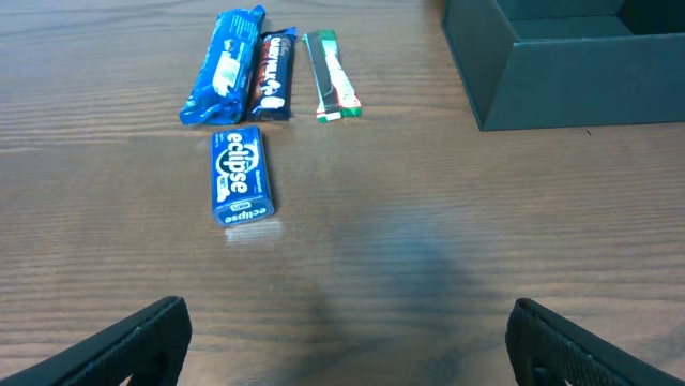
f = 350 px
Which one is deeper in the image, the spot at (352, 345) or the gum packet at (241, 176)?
gum packet at (241, 176)
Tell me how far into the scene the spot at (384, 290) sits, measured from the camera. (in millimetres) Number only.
214
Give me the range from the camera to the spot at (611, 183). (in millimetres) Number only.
253
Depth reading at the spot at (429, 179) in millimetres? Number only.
264
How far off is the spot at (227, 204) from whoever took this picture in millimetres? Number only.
233
